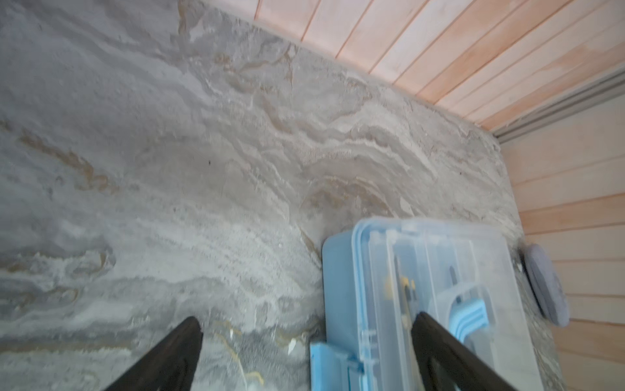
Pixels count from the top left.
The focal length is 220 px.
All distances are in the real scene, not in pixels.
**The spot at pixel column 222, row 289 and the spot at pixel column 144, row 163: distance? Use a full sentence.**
Measured in 3D, the distance from the spot at pixel column 222, row 289 to the spot at pixel column 144, row 163 is 13.1 cm.

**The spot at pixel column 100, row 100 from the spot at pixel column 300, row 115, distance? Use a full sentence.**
The estimated distance from the spot at pixel column 300, row 115 to the spot at pixel column 100, row 100 is 20.6 cm.

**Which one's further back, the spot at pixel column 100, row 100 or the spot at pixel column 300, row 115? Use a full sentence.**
Between the spot at pixel column 100, row 100 and the spot at pixel column 300, row 115, the greater distance from the camera belongs to the spot at pixel column 300, row 115.

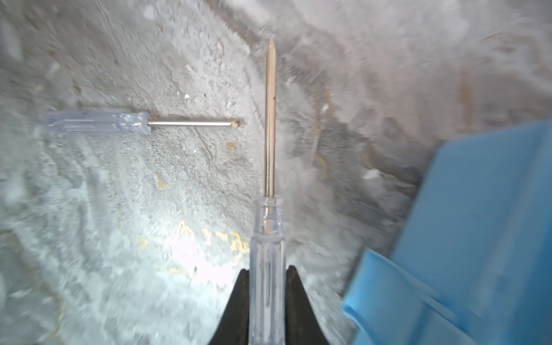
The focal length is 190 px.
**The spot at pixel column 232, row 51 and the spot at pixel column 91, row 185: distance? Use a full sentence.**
Measured in 3D, the distance from the spot at pixel column 232, row 51 to the spot at pixel column 91, row 185 is 15.1 cm.

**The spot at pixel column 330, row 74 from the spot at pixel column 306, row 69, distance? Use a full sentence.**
The estimated distance from the spot at pixel column 306, row 69 to the spot at pixel column 330, row 74 is 2.0 cm.

